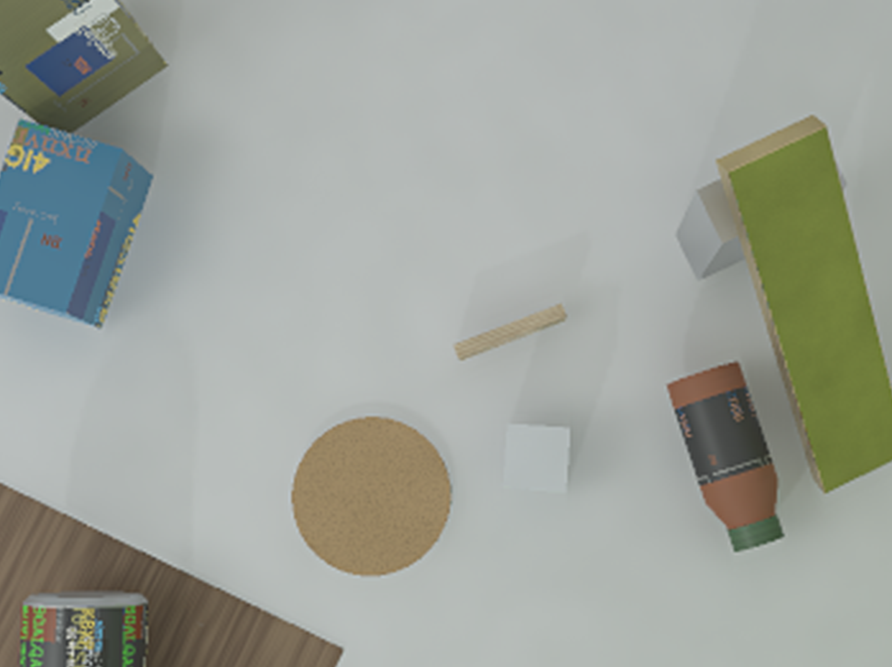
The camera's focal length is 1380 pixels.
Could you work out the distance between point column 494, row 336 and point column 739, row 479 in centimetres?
16 cm
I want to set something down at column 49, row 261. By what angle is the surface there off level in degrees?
0 degrees
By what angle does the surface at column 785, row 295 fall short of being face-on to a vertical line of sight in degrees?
40 degrees
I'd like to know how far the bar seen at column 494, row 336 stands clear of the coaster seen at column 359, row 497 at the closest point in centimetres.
5 cm
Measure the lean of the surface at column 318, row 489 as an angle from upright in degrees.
90 degrees
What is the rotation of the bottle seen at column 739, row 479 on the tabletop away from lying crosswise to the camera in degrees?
73 degrees
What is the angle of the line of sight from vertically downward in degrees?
9 degrees
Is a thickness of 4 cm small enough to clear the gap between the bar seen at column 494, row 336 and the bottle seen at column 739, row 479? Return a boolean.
True
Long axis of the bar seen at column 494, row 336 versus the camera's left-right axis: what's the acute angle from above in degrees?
21 degrees
